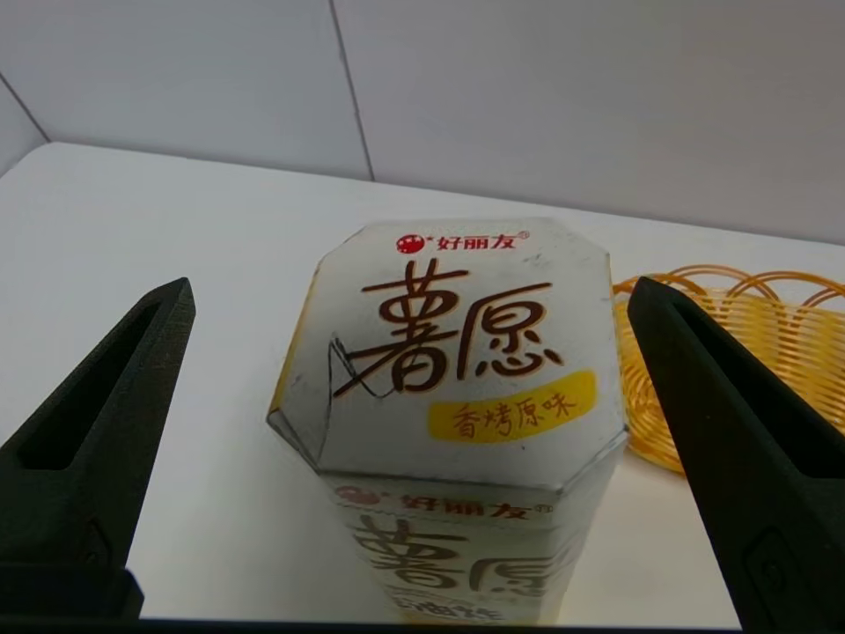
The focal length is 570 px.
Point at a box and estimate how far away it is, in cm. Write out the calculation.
Position in the image: (447, 403)
Endpoints: (272, 426), (624, 419)
Span in the image = √((624 - 272)² + (426 - 419)²) = 352 px
True span ≈ 5.8 cm
Distance from the camera = focal length · true span / span in the image = 570 · 5.8 / 352 = 9.4 cm
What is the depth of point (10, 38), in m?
0.519
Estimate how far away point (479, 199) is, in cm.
43.0
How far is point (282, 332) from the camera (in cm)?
39.4
